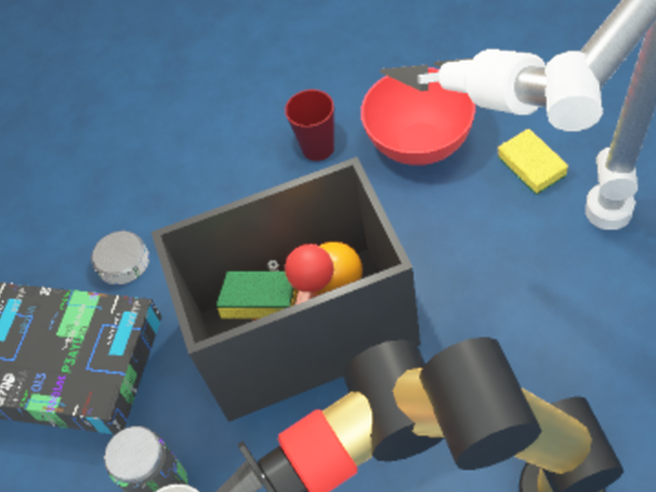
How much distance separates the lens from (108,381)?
4.296 feet

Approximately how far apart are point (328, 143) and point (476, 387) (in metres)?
0.786

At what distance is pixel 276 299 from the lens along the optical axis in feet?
4.041

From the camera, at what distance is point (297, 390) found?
51.62 inches

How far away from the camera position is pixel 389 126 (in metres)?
1.556

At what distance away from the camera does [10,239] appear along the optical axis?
5.075 feet

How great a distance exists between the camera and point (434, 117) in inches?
61.46

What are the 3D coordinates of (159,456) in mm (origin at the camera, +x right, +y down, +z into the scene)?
(-211, 266, 1161)

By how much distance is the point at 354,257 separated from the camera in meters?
1.265

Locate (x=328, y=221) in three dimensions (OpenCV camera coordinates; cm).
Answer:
(0.3, -3.7, 134.3)

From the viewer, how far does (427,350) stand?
4.362 feet

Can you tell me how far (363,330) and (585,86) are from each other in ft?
1.604

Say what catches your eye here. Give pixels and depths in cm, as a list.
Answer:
- jar [143, 463]: 115.2 cm
- cup [307, 113]: 153.8 cm
- sponge [256, 294]: 124.5 cm
